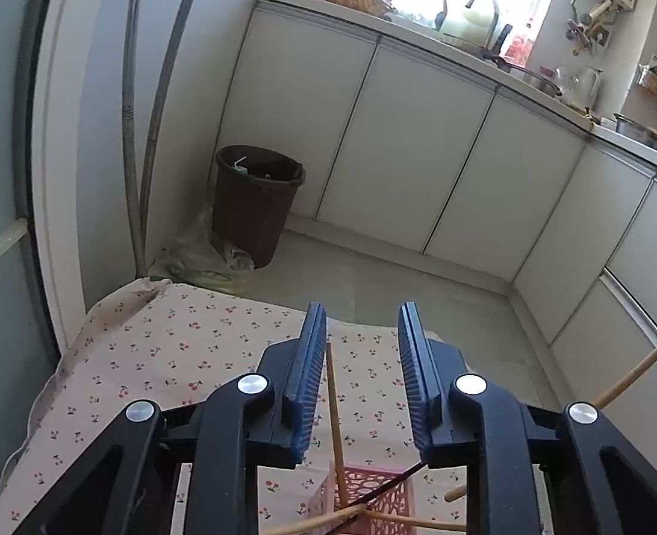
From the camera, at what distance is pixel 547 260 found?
3.727ft

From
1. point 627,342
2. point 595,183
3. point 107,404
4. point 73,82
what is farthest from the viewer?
point 595,183

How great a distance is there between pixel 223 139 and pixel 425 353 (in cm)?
118.9

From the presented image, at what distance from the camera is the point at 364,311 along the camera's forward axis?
109.4 centimetres

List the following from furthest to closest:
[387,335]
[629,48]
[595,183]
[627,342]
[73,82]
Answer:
[629,48]
[595,183]
[627,342]
[387,335]
[73,82]

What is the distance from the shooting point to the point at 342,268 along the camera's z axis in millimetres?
1249

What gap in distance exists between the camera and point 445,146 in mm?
1083

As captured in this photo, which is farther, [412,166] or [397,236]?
[397,236]

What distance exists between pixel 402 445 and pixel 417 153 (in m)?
0.917

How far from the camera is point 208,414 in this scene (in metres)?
0.073

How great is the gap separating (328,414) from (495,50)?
1.572 metres

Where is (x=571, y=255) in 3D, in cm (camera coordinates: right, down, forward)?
(77.9, -1.9, 101.3)

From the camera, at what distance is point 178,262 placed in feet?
3.108

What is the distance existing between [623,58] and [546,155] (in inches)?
31.41

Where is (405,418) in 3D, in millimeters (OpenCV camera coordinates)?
(99, 206, 465)

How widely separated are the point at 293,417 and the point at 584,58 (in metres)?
1.964

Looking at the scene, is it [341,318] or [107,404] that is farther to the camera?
[341,318]

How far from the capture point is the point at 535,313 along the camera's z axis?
3.734 feet

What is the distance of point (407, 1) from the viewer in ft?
4.278

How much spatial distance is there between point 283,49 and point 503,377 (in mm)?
1185

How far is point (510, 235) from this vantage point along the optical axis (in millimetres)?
1232

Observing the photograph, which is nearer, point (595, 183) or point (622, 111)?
point (595, 183)

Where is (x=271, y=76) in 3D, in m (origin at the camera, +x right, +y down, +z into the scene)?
(-0.184, -0.572, 1.014)
